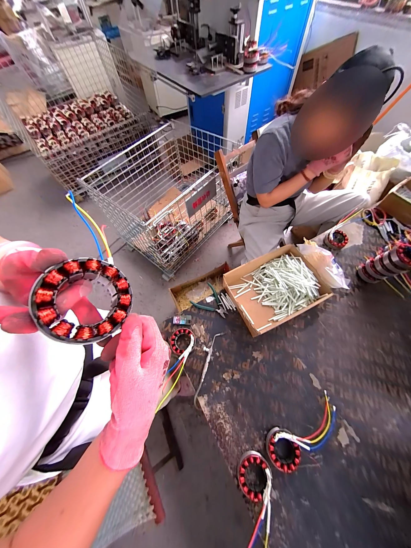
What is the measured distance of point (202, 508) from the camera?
0.803 meters

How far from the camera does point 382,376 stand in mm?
601

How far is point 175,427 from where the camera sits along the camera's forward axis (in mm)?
1008

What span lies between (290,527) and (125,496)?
521 mm

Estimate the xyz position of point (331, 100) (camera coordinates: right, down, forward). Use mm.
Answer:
(383, -526, 556)

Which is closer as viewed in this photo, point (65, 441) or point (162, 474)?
point (65, 441)

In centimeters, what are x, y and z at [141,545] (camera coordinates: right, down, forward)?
(-27.9, 119.1, 80.4)

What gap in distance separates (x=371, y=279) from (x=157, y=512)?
43.55 inches

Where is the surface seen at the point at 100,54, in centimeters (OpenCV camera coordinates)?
(-100.3, -208.9, 174.0)

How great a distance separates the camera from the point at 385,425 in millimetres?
548

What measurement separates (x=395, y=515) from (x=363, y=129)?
1104 mm

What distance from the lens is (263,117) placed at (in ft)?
5.397

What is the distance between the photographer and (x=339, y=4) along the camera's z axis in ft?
4.027

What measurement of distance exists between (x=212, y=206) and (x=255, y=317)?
0.829 metres

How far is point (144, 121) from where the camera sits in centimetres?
170.8

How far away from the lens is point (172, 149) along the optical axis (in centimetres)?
143.4

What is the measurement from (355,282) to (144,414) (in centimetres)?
87.5

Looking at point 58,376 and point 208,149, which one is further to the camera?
point 208,149

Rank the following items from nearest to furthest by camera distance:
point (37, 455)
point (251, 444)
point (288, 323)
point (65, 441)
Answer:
point (37, 455) < point (65, 441) < point (251, 444) < point (288, 323)

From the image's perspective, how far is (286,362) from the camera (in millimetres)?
615

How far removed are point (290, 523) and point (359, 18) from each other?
2489 millimetres

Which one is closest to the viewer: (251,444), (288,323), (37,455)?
(37,455)
